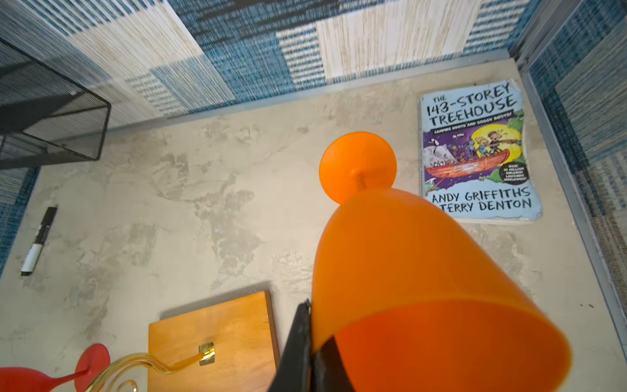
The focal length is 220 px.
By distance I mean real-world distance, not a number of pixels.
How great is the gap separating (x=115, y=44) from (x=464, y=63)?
630 mm

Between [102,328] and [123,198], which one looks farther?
[123,198]

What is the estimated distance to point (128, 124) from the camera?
56.9cm

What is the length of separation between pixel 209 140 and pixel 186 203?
0.136 metres

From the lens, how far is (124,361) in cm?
22.4

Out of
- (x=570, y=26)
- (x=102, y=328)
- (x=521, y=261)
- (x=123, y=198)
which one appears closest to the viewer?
(x=521, y=261)

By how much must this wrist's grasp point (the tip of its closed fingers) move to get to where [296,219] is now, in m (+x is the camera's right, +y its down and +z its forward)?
(-0.023, -0.008, 0.287)

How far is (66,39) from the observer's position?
0.381 m

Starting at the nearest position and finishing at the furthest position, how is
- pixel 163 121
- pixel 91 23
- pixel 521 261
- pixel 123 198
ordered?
pixel 521 261 → pixel 91 23 → pixel 123 198 → pixel 163 121

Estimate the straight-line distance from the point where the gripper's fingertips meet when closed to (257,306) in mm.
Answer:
275

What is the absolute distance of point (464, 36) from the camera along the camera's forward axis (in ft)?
1.258

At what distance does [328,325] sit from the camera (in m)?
0.065

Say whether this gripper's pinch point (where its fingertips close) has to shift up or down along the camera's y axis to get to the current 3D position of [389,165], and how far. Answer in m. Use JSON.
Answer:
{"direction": "up", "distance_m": 0.070}

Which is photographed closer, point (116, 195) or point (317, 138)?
point (317, 138)

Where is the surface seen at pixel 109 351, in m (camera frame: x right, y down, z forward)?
(-0.358, 0.265, 0.393)

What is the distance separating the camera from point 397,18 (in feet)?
1.178

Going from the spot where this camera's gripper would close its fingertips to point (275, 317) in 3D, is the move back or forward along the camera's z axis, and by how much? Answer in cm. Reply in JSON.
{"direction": "forward", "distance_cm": 24.9}

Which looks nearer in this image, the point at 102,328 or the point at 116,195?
the point at 102,328

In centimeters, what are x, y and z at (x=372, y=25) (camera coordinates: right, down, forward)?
(10.5, -26.3, 36.9)

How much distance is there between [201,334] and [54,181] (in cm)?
58.3

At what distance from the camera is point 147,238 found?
1.456ft

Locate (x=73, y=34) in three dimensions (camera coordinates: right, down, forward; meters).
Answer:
(-0.400, -0.253, 0.372)

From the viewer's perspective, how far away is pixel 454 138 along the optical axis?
0.335 metres

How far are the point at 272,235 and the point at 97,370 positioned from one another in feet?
1.241

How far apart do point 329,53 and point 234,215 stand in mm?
334

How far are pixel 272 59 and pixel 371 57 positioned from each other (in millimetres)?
190

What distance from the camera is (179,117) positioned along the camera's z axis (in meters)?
0.537
